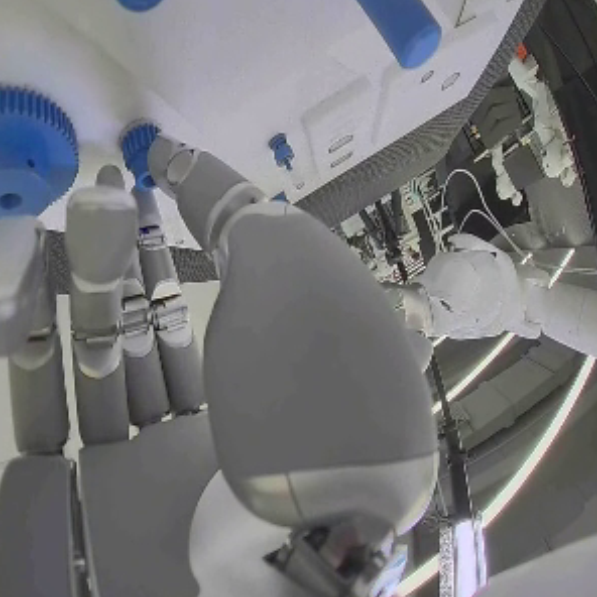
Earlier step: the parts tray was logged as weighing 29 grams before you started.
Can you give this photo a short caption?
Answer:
A grey robotic hand reaches toward blue parts on a white surface.
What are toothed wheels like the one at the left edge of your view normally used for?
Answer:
Transmitting rotation between moving parts
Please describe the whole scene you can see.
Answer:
My grey, jointed hand fills much of the view, with its fingers near blue toothed wheels on a white surface. Another blue peg-like piece and a blue cylindrical part are also on the white surface. On the right, the background shows white robotic equipment, cables and bright curved strips of light.
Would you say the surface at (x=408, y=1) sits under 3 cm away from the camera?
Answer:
No.
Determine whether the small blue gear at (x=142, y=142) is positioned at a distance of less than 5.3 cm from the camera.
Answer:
No.
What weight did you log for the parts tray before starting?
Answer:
29 grams
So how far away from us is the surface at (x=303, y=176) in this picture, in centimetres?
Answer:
28.0 cm.
